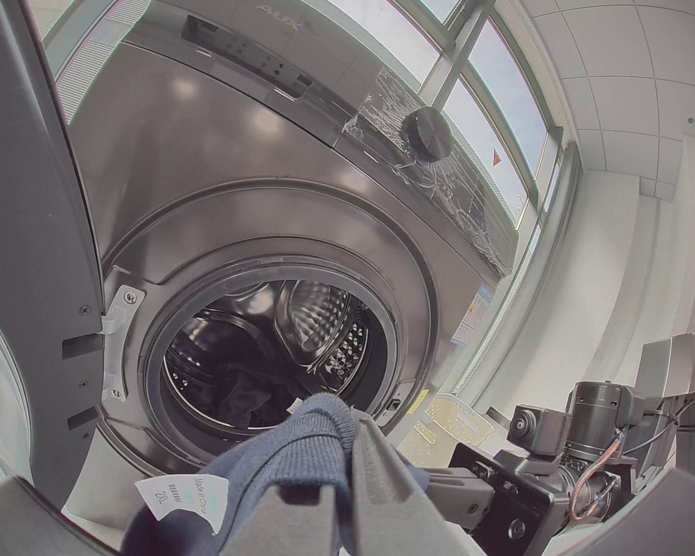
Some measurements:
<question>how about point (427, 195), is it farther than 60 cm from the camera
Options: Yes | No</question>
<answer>No</answer>
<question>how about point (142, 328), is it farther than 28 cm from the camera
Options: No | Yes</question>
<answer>No</answer>
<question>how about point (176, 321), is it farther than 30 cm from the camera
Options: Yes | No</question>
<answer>No</answer>
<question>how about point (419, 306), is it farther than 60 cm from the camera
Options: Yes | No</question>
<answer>No</answer>
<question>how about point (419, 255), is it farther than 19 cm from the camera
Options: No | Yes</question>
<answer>Yes</answer>
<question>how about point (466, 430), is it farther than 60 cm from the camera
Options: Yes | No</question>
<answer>Yes</answer>
